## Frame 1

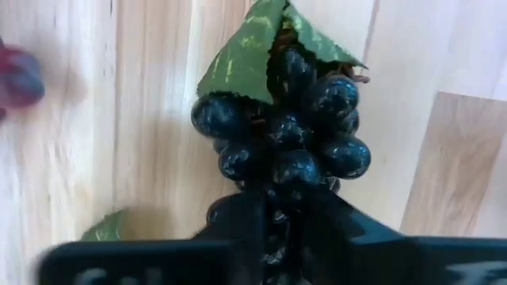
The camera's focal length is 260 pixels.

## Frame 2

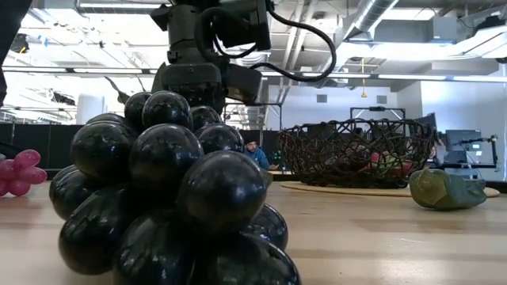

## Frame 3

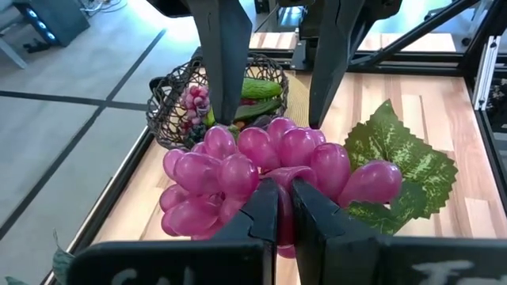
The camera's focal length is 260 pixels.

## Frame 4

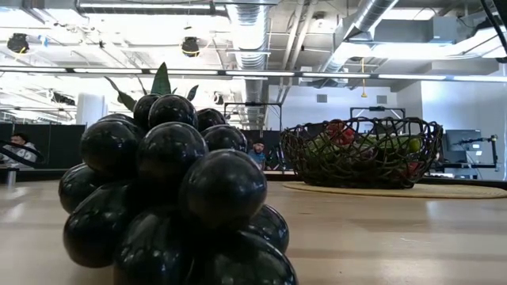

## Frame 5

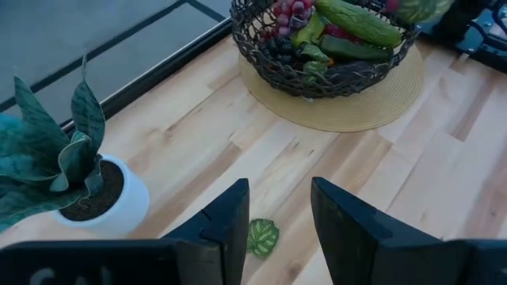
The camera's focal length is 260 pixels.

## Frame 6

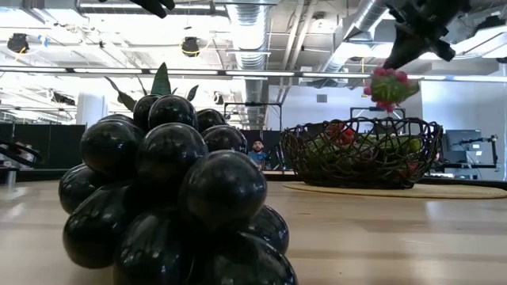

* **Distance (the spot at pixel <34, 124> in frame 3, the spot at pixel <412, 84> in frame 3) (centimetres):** 266.6
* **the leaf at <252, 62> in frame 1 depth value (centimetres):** 9.2
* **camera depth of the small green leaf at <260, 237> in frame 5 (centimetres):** 34.1
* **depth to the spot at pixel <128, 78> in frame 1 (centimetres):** 12.4
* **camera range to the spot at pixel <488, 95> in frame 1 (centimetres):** 13.6
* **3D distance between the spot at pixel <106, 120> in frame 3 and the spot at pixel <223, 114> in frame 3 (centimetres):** 222.5
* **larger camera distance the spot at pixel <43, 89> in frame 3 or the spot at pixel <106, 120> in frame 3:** spot at pixel <43, 89> in frame 3
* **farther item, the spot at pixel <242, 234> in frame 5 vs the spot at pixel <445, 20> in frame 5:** spot at pixel <445, 20> in frame 5
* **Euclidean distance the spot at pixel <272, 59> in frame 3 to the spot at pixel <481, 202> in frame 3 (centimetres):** 58.8
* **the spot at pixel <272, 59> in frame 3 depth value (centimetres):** 76.3
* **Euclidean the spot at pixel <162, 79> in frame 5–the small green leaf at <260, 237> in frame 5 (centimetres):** 35.0
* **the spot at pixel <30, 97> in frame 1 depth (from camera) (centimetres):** 10.2
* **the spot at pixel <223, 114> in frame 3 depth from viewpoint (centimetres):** 12.1
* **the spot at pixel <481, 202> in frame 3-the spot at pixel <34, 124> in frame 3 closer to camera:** spot at pixel <481, 202> in frame 3
